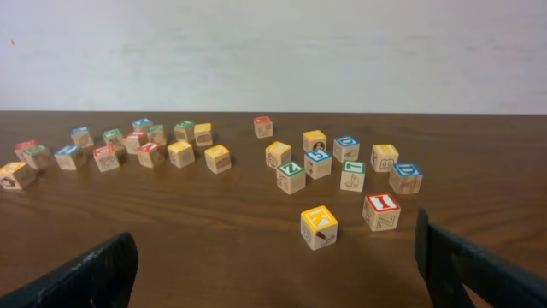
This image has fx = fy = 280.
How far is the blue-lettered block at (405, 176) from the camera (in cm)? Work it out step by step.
Actual size ≈ 4.0 cm
Opposite edges: (405, 163), (405, 193)
Size in the image = 193 - 163 = 30 px
Distance = focal length × actual size / size in the image = 280 × 4.0 / 30 = 37.3 cm
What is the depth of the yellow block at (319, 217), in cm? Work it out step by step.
Actual size ≈ 2.9 cm
Opposite edges: (307, 222), (331, 214)
Size in the image = √((331 - 307)² + (222 - 214)²) = 25 px
Distance = focal length × actual size / size in the image = 280 × 2.9 / 25 = 32.5 cm
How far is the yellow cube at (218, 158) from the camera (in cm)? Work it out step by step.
Actual size ≈ 4.0 cm
Opposite edges: (214, 146), (222, 170)
Size in the image = √((222 - 214)² + (170 - 146)²) = 25 px
Distance = focal length × actual size / size in the image = 280 × 4.0 / 25 = 44.8 cm
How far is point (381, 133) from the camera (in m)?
0.52
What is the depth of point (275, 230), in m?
0.33
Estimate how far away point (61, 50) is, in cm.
62.4
